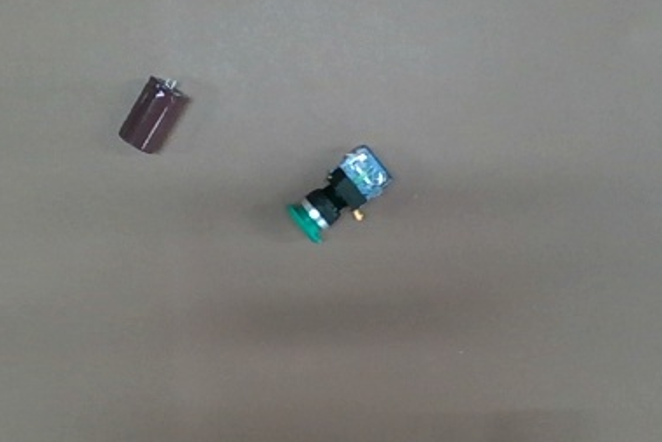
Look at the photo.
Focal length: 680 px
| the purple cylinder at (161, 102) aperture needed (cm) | 3 |
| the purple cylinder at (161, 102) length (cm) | 6 |
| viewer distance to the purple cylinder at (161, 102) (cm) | 49 |
